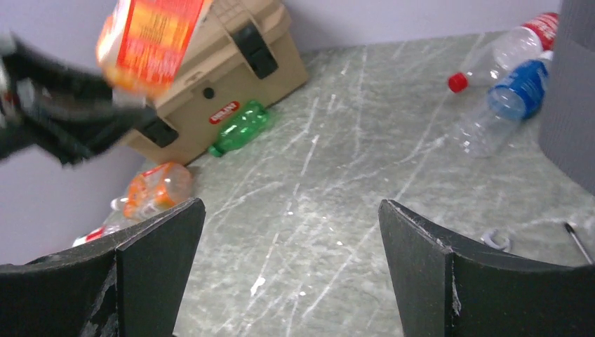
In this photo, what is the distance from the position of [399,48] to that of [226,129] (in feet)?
1.39

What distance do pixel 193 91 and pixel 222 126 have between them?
11.8 cm

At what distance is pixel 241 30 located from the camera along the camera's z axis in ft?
1.88

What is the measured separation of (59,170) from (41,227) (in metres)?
0.13

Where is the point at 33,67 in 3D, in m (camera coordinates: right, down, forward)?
(-0.235, -0.086, 0.262)

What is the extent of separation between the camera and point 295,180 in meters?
0.59

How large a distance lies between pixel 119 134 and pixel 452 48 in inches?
24.00

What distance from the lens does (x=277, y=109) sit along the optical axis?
725 mm

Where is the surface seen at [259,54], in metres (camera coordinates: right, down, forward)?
(-0.085, -0.223, 0.601)

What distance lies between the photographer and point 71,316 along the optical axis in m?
0.07

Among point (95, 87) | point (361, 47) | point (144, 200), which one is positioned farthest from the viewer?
point (361, 47)

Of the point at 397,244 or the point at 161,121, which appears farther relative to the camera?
the point at 161,121

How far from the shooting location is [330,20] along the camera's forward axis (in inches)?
28.16

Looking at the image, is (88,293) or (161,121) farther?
(161,121)

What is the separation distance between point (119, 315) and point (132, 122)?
283mm

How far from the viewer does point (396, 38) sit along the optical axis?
68.9 cm

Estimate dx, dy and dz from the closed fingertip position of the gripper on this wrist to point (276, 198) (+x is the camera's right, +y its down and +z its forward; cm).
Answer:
(-4.6, 4.1, 43.3)

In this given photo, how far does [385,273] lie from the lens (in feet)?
1.41

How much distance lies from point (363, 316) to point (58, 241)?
715 millimetres

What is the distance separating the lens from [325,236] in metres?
0.50

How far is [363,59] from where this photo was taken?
699mm

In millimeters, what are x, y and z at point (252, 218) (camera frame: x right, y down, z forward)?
(-96, 98, 579)

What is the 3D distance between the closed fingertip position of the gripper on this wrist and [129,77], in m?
0.20

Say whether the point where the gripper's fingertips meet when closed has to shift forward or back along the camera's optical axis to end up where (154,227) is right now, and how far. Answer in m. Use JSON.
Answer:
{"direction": "back", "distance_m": 0.046}

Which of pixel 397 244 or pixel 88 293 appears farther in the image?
pixel 397 244

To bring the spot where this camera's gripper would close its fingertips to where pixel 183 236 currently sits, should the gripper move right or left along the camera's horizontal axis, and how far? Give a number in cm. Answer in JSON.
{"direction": "left", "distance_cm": 4.4}

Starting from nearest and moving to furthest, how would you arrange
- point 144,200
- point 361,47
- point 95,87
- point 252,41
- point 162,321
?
point 162,321 < point 95,87 < point 252,41 < point 144,200 < point 361,47
